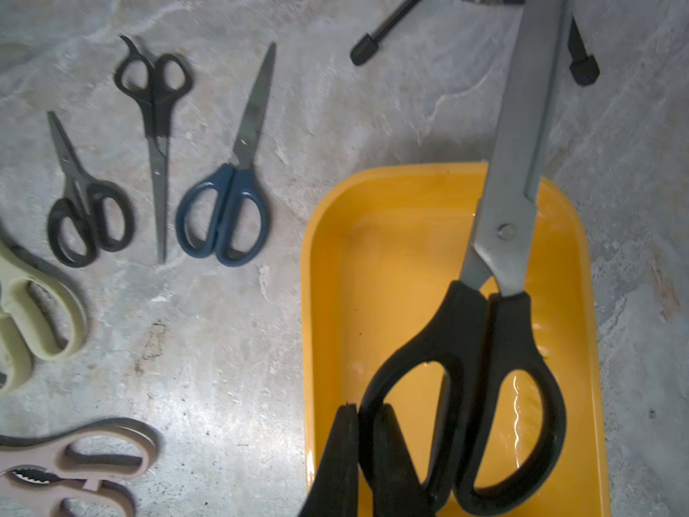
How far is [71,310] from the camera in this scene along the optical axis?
0.229 metres

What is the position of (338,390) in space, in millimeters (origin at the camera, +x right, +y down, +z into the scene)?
(-3, 86, 206)

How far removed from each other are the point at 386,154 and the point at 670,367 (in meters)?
0.278

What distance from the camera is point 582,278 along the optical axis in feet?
0.516

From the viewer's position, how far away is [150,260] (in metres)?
0.238

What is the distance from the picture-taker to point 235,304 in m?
0.235

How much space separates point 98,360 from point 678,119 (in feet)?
1.689

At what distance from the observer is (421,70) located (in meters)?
0.238

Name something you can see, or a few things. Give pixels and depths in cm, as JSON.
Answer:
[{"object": "yellow storage box", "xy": [386, 268], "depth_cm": 22.3}]

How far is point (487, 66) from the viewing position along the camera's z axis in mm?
238

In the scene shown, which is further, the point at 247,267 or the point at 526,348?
the point at 247,267

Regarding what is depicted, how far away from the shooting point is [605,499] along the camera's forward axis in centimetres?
14.6

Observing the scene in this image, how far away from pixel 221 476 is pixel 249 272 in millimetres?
148

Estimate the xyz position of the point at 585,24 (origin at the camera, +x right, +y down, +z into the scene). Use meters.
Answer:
(0.209, -0.190, 0.237)

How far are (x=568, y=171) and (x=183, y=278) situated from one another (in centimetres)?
32.7

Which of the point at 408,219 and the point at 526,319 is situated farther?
the point at 408,219

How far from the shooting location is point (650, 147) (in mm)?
234
